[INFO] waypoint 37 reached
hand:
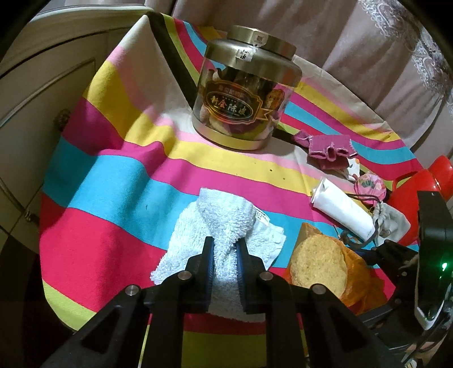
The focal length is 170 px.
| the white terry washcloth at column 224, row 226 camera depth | 10.6 cm |
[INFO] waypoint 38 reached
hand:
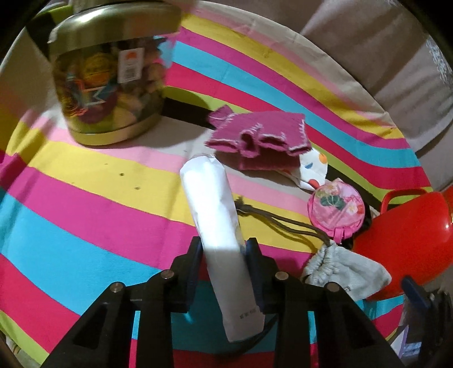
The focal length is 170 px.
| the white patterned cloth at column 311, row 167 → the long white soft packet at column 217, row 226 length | 16.1 cm |
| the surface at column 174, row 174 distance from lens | 16.1 cm |
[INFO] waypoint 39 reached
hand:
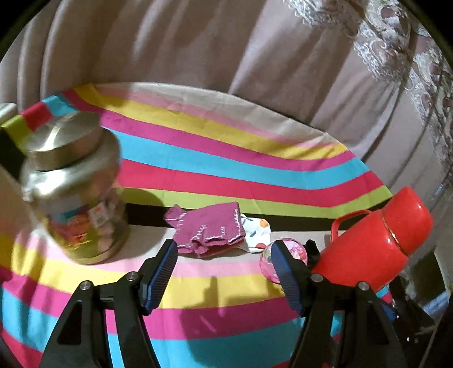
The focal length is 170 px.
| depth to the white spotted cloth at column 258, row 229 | 27.3 cm |
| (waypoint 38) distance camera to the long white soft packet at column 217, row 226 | 10.8 cm |
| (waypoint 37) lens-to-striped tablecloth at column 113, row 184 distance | 12.3 cm |
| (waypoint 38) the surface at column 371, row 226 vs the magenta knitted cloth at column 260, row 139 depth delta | 2.9 cm |
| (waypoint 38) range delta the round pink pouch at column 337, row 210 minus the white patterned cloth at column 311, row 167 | -3.4 cm |
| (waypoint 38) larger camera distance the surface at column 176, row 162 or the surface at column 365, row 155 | The surface at column 365, row 155 |
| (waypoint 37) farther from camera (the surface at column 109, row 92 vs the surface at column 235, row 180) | The surface at column 235, row 180 |
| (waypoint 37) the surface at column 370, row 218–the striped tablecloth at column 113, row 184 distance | 32.6 cm |
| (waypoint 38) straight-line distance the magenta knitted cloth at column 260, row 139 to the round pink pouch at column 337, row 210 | 12.0 cm |
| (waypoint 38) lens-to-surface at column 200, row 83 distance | 26.0 cm |
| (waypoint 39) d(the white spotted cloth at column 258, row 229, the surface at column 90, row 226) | 23.5 cm |
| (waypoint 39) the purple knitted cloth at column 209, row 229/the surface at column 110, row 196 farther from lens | The purple knitted cloth at column 209, row 229 |
